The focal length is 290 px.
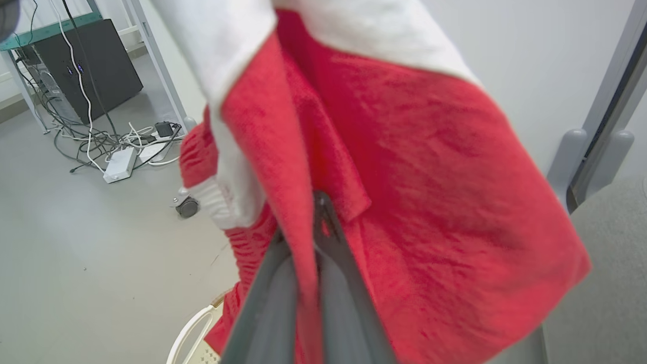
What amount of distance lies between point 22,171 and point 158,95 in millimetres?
862

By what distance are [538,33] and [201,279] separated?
2.798 feet

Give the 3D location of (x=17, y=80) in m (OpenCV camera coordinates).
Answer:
(-1.641, -0.544, 1.393)

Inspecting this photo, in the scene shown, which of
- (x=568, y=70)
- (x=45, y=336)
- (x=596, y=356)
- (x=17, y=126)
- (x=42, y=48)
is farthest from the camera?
(x=17, y=126)

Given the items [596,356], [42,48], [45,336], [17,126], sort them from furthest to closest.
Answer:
1. [17,126]
2. [42,48]
3. [45,336]
4. [596,356]

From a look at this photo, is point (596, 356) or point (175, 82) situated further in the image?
point (175, 82)

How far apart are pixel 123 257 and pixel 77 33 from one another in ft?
4.76

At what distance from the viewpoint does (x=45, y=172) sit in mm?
1201

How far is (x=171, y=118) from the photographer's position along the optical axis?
1505 mm

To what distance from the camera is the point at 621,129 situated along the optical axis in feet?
1.81

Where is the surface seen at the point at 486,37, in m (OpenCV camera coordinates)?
(0.294, -0.262, 0.523)

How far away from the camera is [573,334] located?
0.33 metres

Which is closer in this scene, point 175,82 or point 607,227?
point 607,227

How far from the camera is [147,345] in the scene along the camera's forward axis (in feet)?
1.86

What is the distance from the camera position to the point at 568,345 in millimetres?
336

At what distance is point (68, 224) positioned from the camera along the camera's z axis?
905 millimetres

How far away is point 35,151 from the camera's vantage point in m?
1.39

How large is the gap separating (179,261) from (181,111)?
440mm

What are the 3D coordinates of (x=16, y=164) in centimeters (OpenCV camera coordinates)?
(-153.1, -8.8, 130.5)

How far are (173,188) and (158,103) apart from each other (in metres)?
1.04

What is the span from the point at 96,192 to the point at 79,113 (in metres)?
0.82

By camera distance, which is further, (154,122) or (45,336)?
(154,122)

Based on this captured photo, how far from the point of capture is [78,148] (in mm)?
1340
